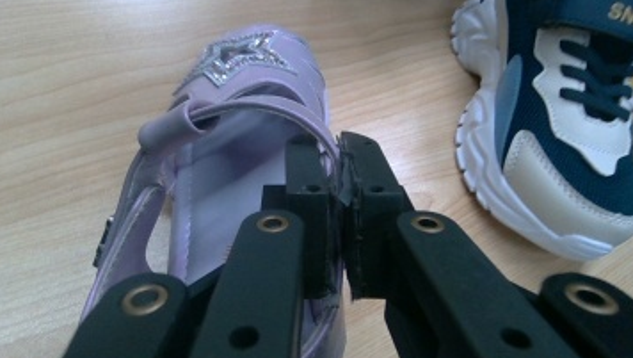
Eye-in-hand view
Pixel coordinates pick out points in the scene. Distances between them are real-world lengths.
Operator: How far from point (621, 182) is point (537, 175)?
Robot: Roughly 4.1 centimetres.
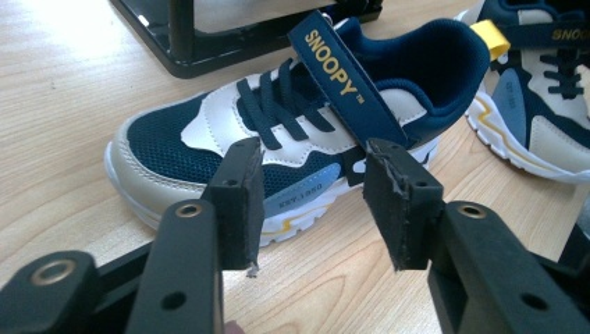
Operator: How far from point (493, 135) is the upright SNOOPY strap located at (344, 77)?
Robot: Roughly 20.8 centimetres.
